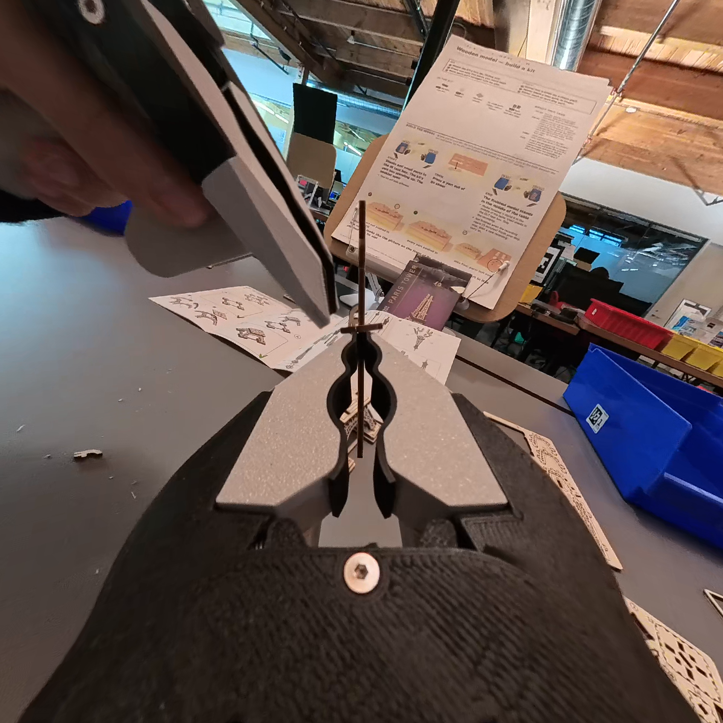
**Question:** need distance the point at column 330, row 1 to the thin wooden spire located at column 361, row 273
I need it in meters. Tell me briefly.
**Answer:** About 7.39 m, straight-line.

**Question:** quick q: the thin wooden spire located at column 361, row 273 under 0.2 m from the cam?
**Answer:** Yes

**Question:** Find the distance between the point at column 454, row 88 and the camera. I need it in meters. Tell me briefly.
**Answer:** About 0.52 m.

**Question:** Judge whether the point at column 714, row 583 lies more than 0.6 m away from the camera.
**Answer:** No

